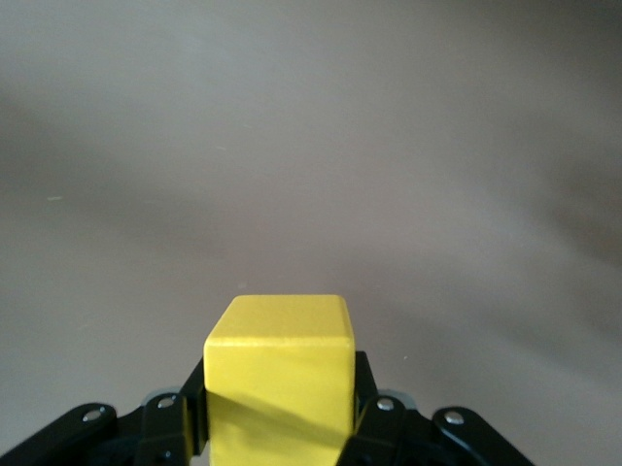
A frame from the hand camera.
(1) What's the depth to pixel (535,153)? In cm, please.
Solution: 34.9
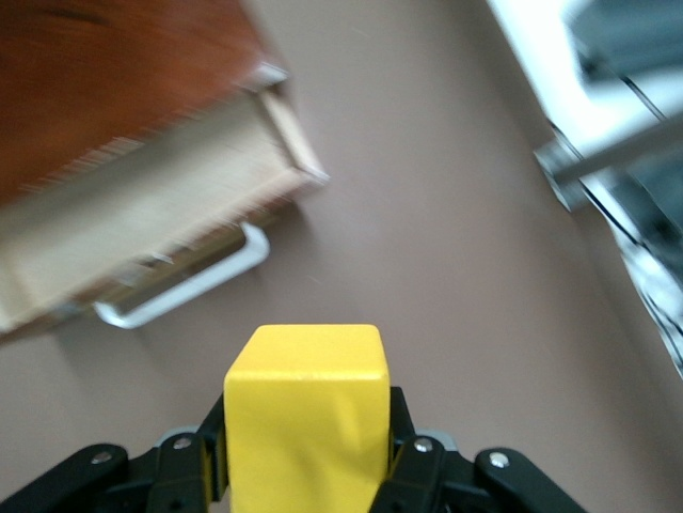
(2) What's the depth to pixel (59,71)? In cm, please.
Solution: 34.0
